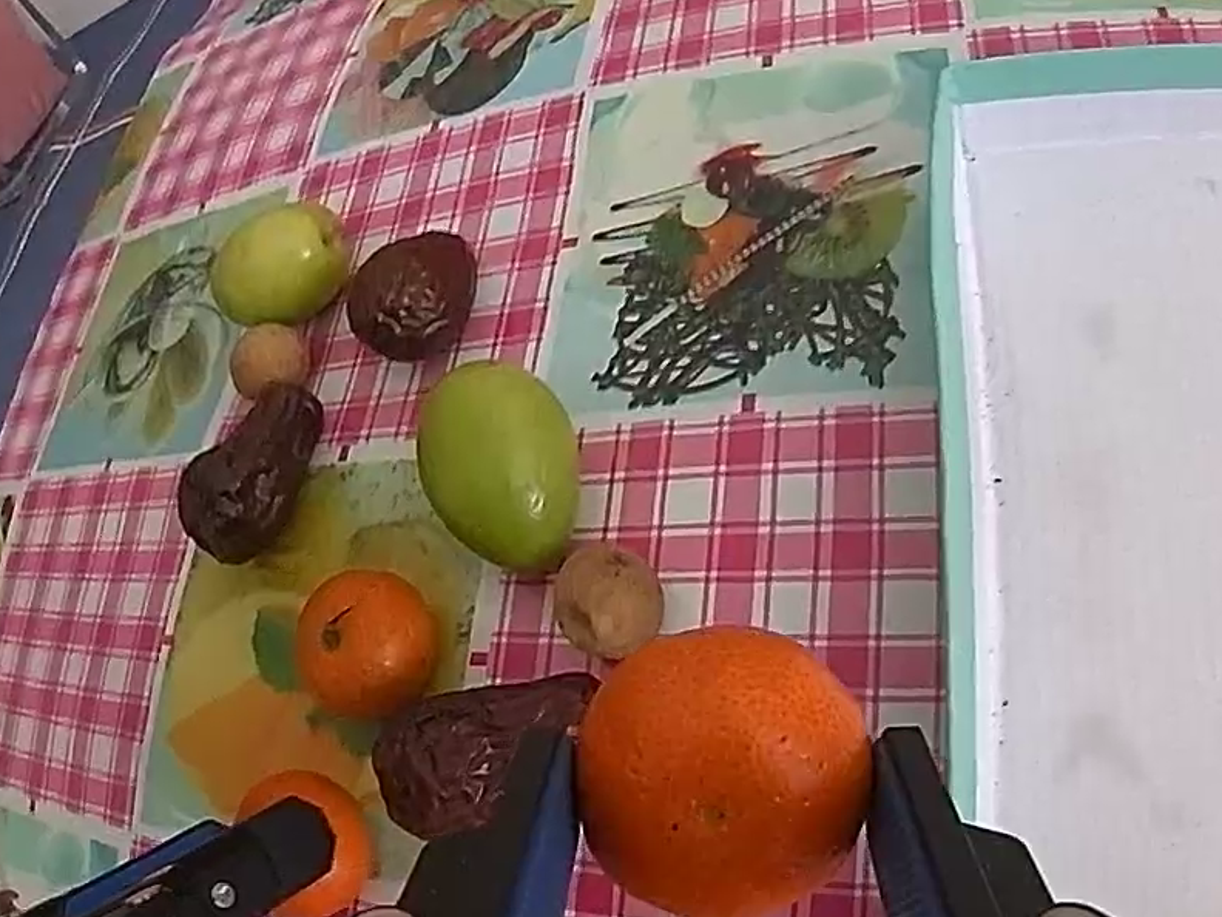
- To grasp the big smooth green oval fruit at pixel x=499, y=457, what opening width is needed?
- Maybe 1.5 inches.
